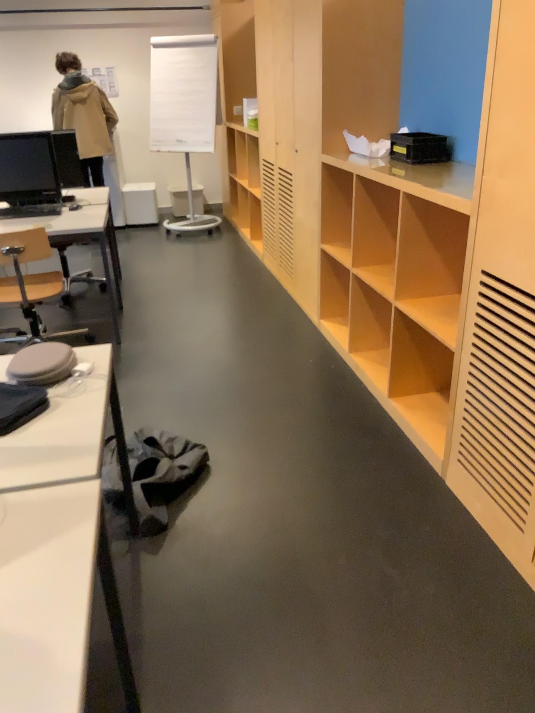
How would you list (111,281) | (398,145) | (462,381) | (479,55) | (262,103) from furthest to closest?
(262,103) > (111,281) > (398,145) > (479,55) > (462,381)

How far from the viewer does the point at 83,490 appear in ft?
3.86

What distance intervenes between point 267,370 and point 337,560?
1.44 metres

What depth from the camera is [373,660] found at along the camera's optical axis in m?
1.63

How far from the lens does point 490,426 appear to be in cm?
199

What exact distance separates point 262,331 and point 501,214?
6.98 ft

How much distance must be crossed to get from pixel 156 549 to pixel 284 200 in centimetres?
290

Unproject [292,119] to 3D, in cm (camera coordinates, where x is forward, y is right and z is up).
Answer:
(392, 17, 150)

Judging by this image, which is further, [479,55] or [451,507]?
[479,55]

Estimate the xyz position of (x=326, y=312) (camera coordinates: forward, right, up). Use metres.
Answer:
(3.73, 0.37, 0.23)

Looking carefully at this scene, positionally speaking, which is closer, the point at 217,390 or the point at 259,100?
the point at 217,390

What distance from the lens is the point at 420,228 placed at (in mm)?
2605

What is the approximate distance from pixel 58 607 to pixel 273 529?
1272 mm

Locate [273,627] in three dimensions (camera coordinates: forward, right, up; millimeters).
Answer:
(1740, 20, -811)

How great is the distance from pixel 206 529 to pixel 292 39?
3002mm

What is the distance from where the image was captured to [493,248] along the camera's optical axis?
187cm

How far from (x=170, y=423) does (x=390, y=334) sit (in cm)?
110

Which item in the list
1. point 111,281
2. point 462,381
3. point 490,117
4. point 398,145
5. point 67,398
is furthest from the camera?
point 111,281

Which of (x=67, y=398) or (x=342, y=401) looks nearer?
(x=67, y=398)

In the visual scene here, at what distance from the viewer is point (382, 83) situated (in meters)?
3.27

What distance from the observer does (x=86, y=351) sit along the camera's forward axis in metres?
1.77

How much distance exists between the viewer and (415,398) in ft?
9.05

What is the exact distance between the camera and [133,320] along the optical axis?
402 centimetres
